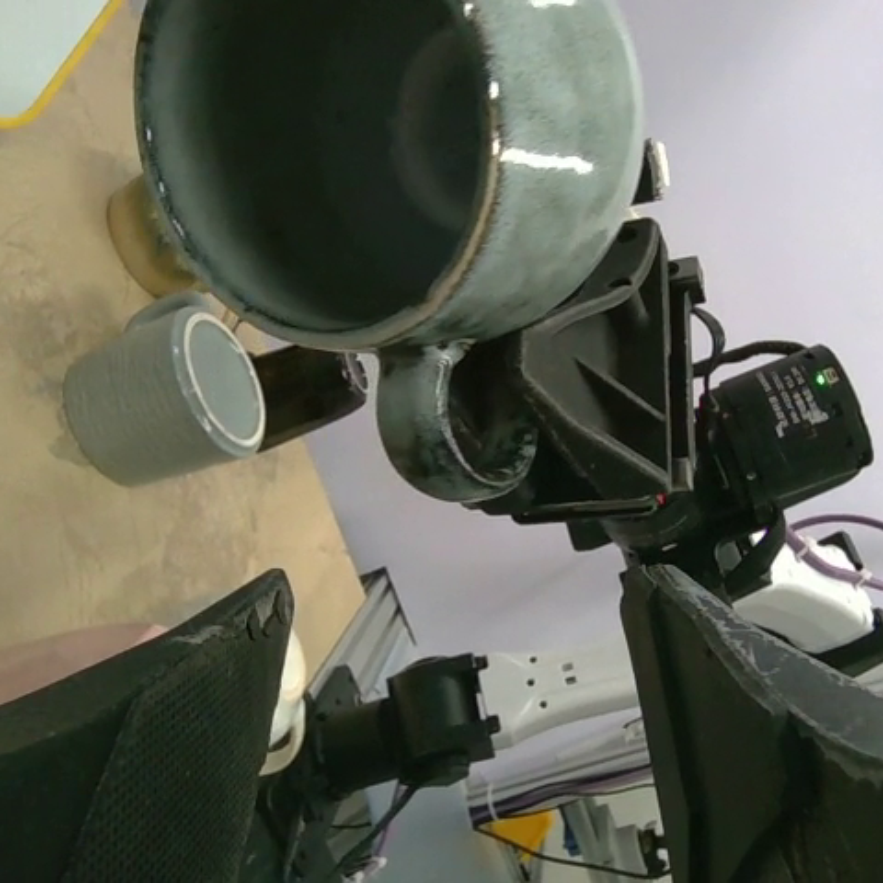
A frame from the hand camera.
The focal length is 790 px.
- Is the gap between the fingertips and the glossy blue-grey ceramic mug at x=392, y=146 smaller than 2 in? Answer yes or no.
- No
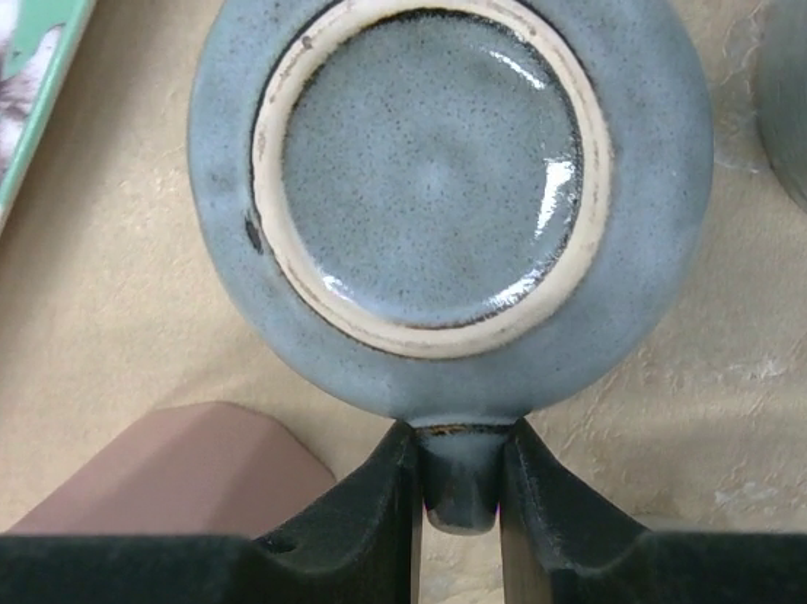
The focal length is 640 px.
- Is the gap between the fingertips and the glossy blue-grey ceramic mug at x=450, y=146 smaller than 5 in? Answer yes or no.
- Yes
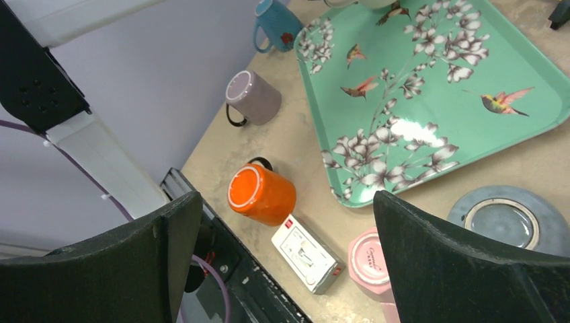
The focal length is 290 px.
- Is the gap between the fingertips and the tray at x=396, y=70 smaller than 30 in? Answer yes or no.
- Yes
